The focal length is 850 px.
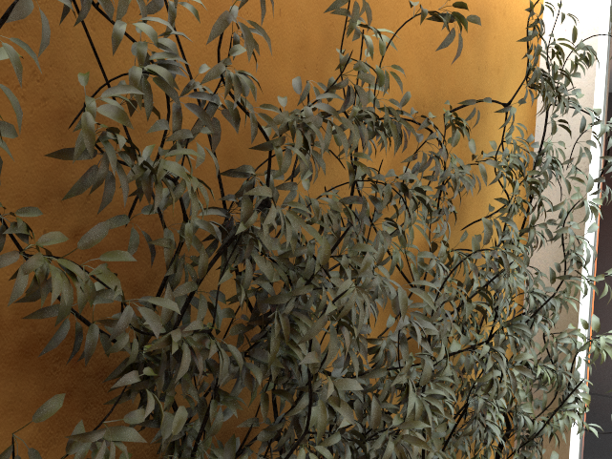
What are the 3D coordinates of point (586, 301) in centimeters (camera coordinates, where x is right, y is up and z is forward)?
(118, -30, 349)

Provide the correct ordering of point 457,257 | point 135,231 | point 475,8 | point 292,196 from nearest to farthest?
1. point 135,231
2. point 292,196
3. point 457,257
4. point 475,8

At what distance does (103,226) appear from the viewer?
5.09 ft

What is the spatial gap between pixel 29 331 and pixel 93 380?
199mm

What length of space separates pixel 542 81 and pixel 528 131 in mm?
915

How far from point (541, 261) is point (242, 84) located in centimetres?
220

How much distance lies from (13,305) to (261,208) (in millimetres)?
534

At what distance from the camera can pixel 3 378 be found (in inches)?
67.2

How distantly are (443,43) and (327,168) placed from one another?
1.59ft

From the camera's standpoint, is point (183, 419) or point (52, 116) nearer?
point (183, 419)

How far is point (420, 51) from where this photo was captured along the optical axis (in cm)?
284

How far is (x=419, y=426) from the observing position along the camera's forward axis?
1870 millimetres

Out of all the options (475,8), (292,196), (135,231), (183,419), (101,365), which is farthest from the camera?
(475,8)

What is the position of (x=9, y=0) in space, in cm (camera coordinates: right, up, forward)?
(-57, 44, 169)

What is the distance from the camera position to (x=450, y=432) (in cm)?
234

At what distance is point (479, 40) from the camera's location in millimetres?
3158

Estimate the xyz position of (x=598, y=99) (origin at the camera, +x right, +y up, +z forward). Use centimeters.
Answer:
(121, 54, 346)

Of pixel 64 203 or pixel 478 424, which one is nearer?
pixel 64 203

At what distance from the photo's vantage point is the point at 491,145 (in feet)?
9.72

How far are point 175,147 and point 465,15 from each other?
66.0 inches

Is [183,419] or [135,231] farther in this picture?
[135,231]

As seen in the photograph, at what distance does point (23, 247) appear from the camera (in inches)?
68.2

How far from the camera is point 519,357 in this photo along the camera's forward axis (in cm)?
242
